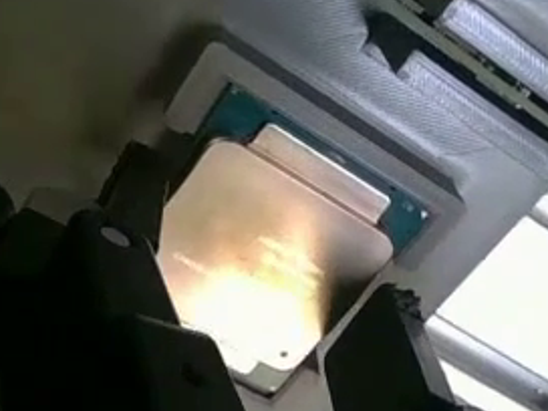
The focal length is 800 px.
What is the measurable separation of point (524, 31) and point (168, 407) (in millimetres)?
105

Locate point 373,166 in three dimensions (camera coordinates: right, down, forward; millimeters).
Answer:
(18, -7, 151)

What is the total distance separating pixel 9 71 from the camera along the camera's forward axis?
14.8 cm

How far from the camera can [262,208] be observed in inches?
5.78

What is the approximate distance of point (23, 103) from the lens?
0.151 m

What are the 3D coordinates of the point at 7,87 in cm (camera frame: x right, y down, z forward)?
(-5.0, -2.2, 14.9)

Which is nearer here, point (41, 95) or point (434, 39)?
point (434, 39)

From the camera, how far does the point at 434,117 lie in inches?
6.15

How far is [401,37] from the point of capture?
134 millimetres

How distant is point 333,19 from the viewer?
0.148 m

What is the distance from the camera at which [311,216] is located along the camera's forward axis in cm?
14.8

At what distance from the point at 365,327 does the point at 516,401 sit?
2.75 inches

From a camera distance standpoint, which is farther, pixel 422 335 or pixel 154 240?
pixel 422 335

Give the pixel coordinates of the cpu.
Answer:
(256, 262)

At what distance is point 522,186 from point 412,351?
1.88 inches

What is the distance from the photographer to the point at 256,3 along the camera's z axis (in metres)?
0.146

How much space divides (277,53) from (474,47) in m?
0.038
